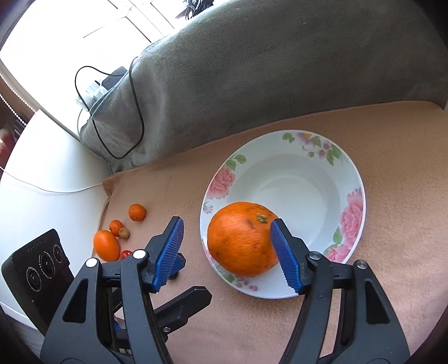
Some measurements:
What is the distance between the camera and the flowered white plate at [303, 145], in centimeters? Number only.

17.8

What is the distance between the camera and the small brown fruit at [124, 233], in centimeters? Number only.

30.6

What is the distance between the camera and the big orange at [241, 238], in centimeters? Number only.

12.0

What is the distance between the camera and pixel [311, 240], in centimeters? Number only.

14.1

What is the distance between the camera and pixel [303, 50], in centimeters? Number only.

12.7

What is the distance between the camera and pixel [291, 192], in centimeters? Number only.

18.0

how far is the flowered white plate at [303, 145] from the small brown fruit at [124, 233] in real life
In centimeters, please. Number only.

36.2

What's the camera depth reading for pixel [310, 207], in centimeters? Number only.

16.0

